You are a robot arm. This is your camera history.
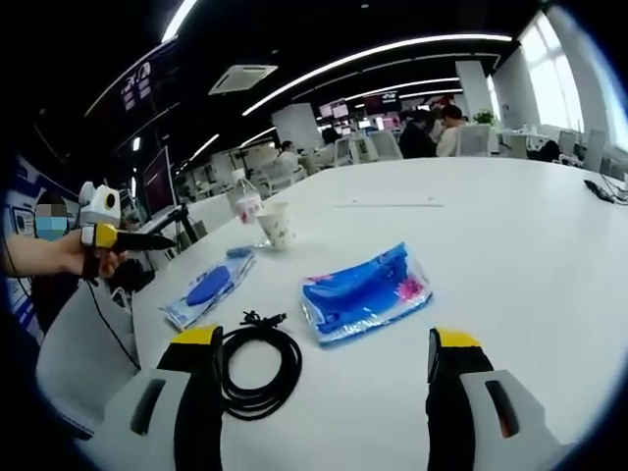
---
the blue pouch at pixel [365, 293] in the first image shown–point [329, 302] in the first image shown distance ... 4.1 centimetres.
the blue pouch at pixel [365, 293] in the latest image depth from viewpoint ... 22.0 centimetres.
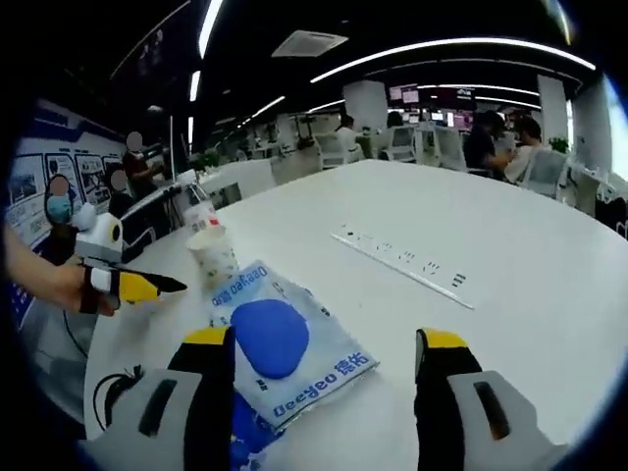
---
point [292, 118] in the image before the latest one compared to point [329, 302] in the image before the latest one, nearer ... Point [329, 302] in the image before the latest one.
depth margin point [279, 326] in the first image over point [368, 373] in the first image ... 7.8 centimetres.
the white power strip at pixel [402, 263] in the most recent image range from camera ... 27.0 centimetres.
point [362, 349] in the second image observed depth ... 16.2 centimetres.
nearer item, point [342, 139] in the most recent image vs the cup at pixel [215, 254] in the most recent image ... The cup at pixel [215, 254] in the most recent image.
